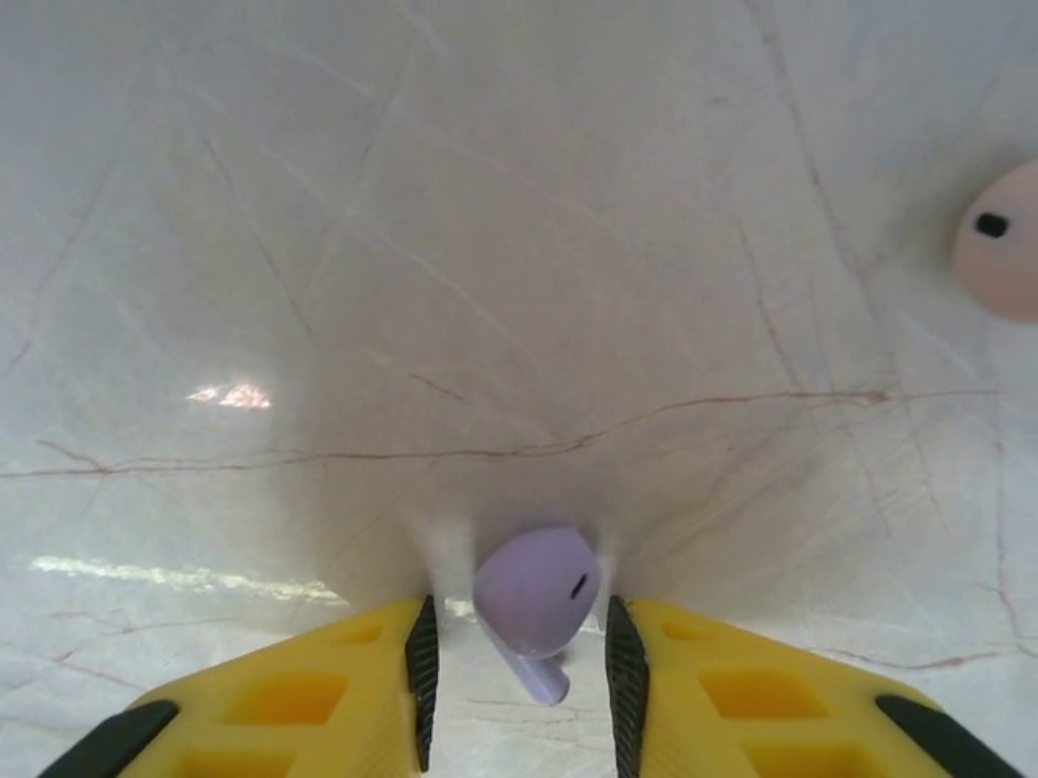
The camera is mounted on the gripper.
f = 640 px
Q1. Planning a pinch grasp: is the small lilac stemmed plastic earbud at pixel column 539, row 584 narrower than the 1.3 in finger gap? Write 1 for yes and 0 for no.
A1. 1

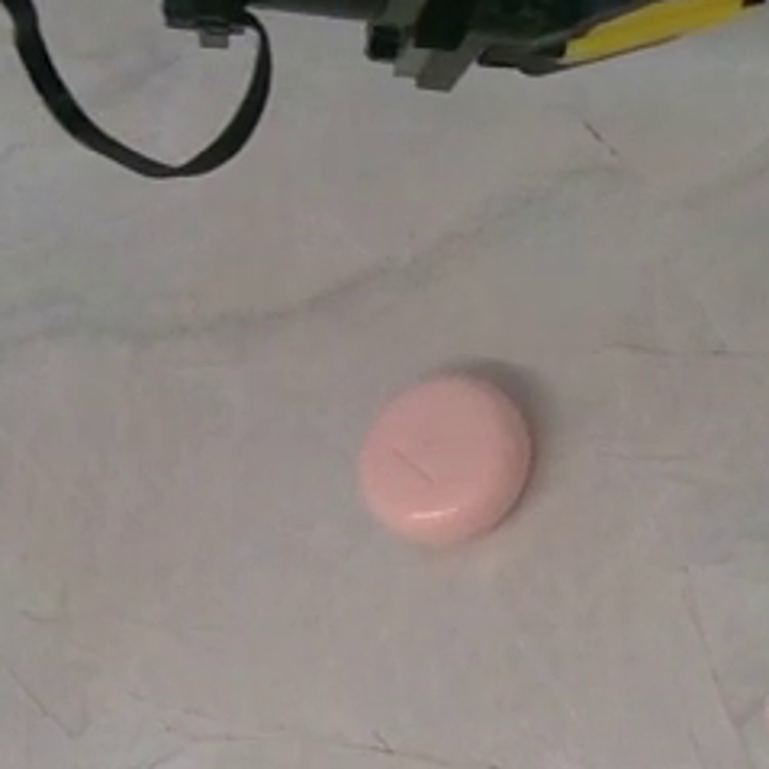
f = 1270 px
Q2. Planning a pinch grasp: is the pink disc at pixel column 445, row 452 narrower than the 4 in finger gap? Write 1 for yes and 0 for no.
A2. 1

